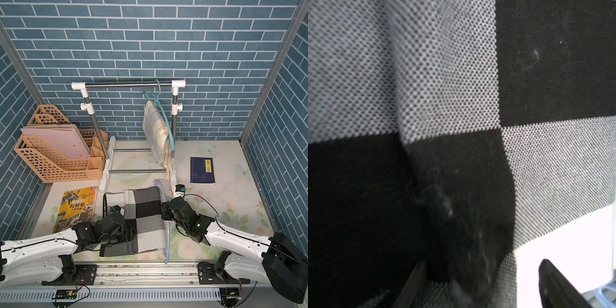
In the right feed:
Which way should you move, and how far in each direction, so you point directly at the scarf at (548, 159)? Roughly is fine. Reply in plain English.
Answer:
Approximately 5 centimetres right and 4 centimetres up.
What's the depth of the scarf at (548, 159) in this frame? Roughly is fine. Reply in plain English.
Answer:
About 12 centimetres.
